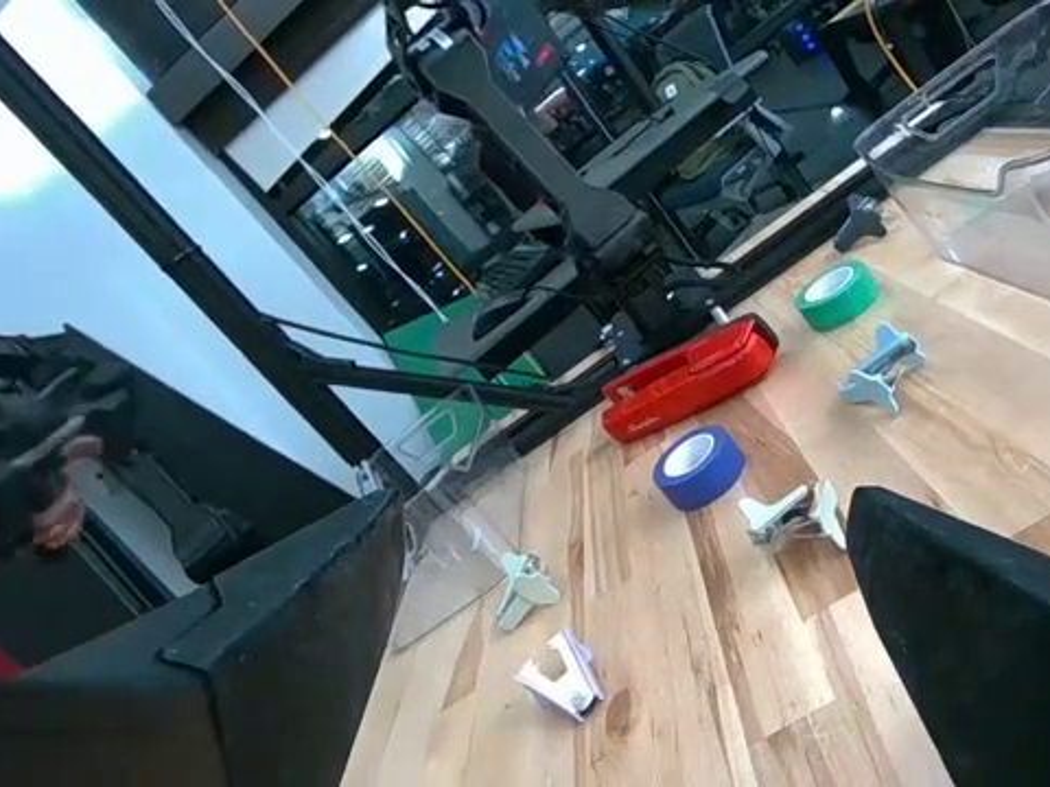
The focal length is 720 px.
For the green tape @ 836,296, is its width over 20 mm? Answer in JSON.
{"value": true}
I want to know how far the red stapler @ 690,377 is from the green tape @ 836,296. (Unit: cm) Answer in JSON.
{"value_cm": 13.1}
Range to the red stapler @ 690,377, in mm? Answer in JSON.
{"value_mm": 597}
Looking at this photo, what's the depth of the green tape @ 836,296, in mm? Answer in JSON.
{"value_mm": 551}
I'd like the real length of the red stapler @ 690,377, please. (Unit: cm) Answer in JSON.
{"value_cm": 17.0}
